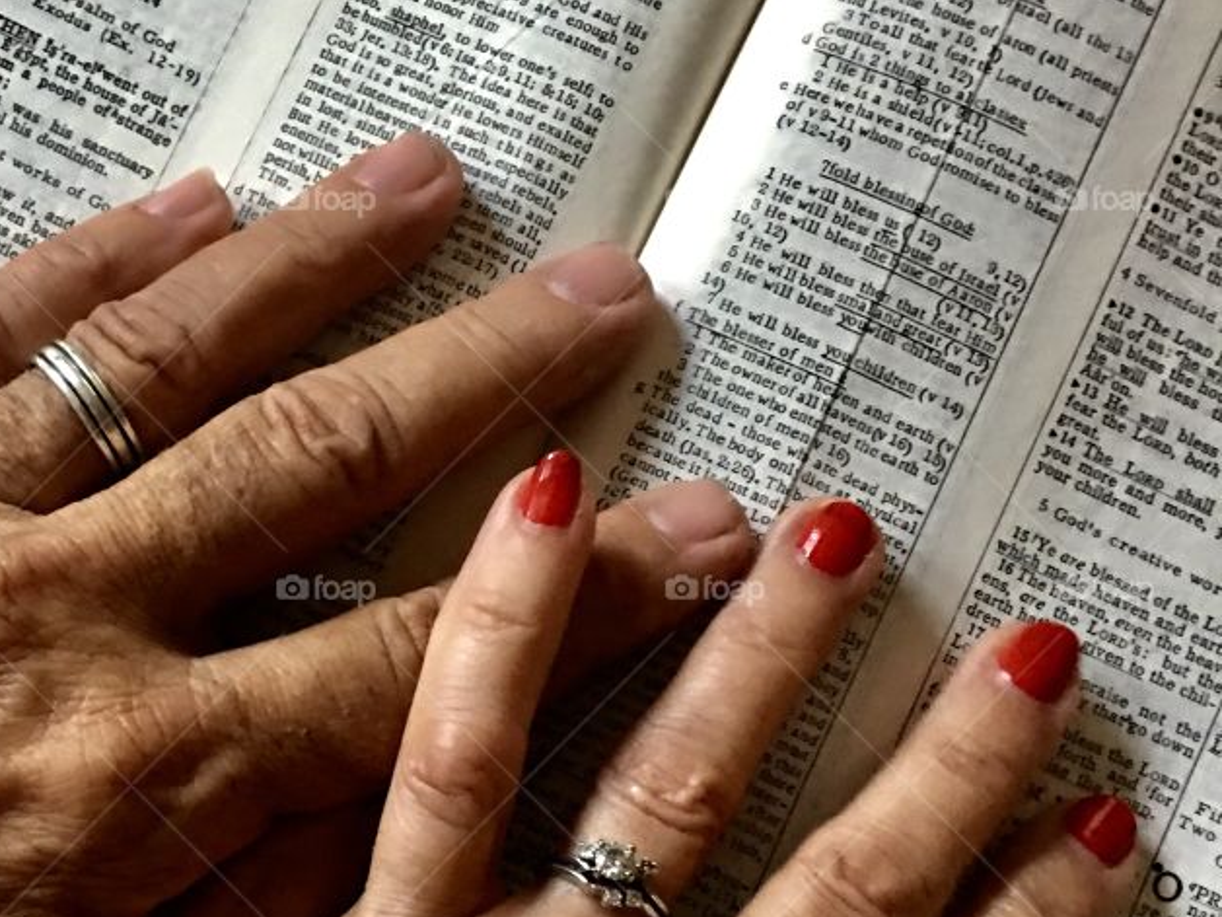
The object referred to as the stacked silver rings @ (92,405) is roughly 2.1 centimeters long.
